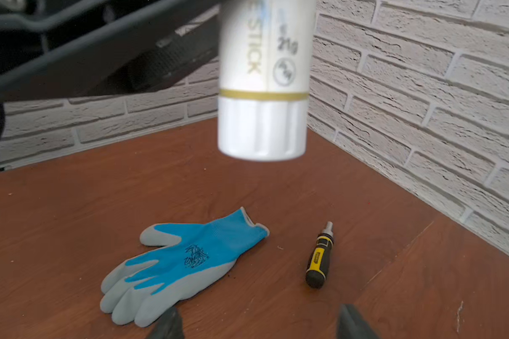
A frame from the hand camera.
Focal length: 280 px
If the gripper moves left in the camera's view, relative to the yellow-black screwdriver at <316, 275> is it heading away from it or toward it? away from it
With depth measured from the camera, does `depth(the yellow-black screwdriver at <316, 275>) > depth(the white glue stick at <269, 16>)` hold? yes
